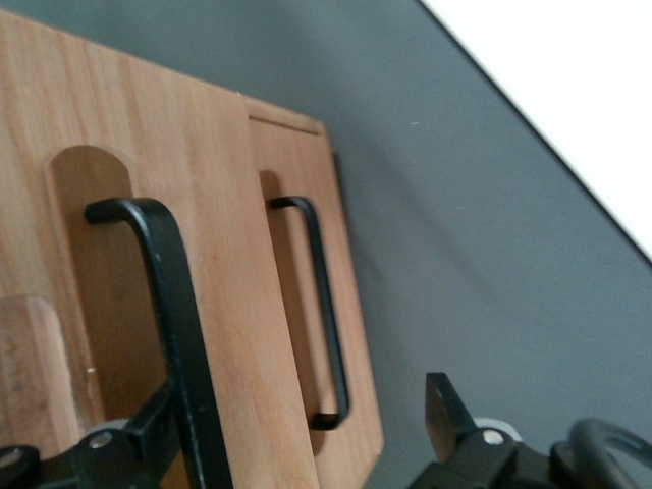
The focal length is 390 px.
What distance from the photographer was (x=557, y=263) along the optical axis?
0.319 m

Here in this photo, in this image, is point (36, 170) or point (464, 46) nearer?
point (36, 170)

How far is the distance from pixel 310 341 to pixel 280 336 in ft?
0.174

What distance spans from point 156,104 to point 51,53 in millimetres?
47

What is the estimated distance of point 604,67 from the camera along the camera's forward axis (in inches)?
11.36

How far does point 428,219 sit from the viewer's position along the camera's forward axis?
360 millimetres

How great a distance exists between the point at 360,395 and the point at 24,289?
0.963 feet

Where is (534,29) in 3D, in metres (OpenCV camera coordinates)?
(0.159, -0.169, 0.304)

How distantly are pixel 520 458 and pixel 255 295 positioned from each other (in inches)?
6.49

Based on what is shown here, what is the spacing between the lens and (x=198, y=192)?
0.668 feet

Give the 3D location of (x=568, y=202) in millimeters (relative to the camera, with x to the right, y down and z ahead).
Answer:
(190, -34, 310)

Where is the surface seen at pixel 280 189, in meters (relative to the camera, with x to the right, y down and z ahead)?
(-0.037, -0.041, 0.293)

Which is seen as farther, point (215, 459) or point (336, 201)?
point (336, 201)

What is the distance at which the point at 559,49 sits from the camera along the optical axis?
0.299 metres

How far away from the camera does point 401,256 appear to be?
0.376 m

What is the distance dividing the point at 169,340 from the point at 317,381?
0.195m

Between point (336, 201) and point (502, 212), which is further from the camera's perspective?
point (336, 201)

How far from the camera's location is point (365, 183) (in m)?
0.382

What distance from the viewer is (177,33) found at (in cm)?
45.7

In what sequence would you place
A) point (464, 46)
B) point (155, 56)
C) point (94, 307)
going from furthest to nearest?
1. point (155, 56)
2. point (464, 46)
3. point (94, 307)

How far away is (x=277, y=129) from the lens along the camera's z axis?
30.4cm

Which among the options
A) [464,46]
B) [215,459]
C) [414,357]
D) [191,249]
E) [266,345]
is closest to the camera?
[215,459]

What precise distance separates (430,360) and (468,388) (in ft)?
0.137
